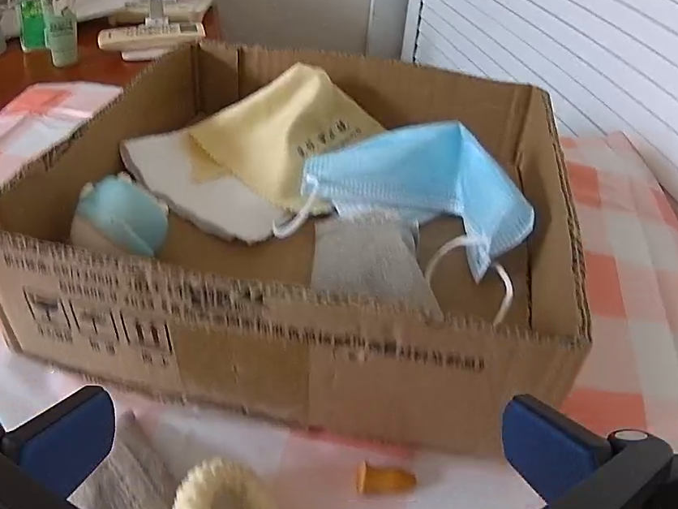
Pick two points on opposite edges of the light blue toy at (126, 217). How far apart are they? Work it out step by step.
True size ≈ 4.7 cm
Edges: (76, 205), (169, 227)
Apparent size = sqrt((169 - 76)^2 + (227 - 205)^2) = 96 px
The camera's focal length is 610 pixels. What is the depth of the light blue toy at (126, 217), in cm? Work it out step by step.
Distance from the camera = focal length * true size / apparent size = 610 * 4.7 / 96 = 29.9 cm
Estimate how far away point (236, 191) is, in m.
0.341
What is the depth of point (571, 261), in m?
0.231
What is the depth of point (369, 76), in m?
0.403
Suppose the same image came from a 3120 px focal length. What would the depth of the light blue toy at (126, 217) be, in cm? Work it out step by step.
Distance from the camera = focal length * true size / apparent size = 3120 * 4.7 / 96 = 152.8 cm
